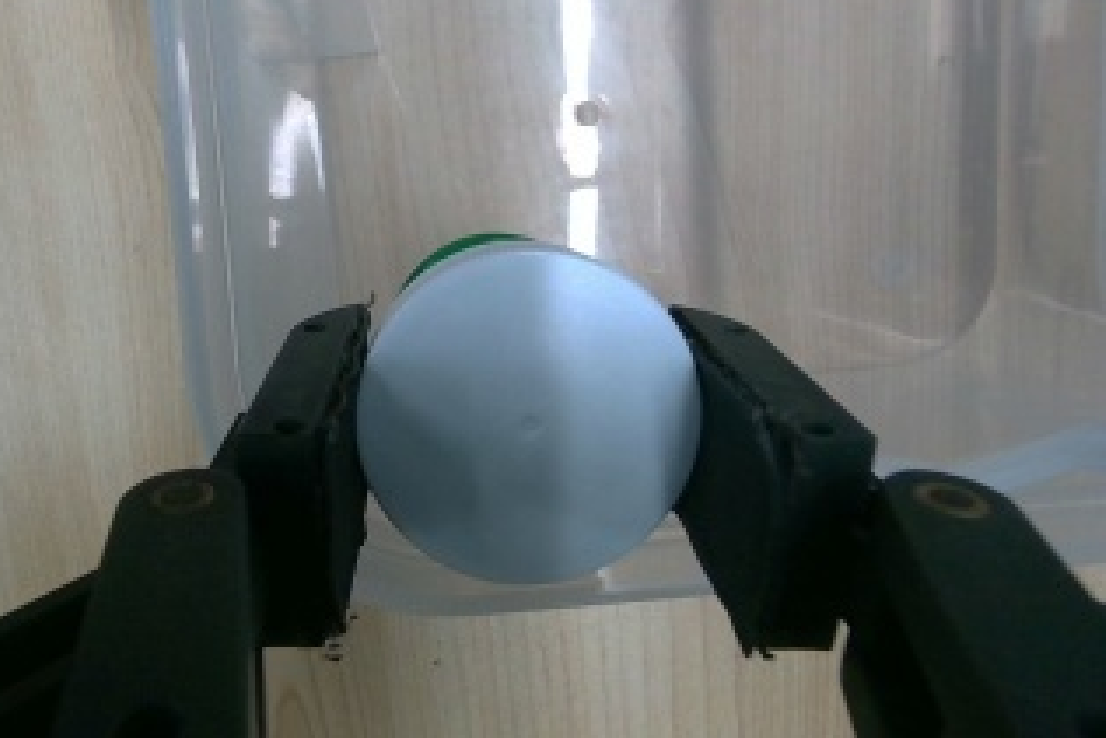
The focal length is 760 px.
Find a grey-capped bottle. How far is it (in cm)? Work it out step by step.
Pixel: (533, 431)
Edges: (528, 243), (528, 582)
Size in pixels = 582 - 243 = 339 px
Real size ≈ 4.0 cm
Distance from the camera = focal length × real size / size in pixels = 760 × 4.0 / 339 = 9.0 cm
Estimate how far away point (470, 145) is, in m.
0.196
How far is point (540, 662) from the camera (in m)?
0.214
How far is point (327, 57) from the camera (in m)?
0.193
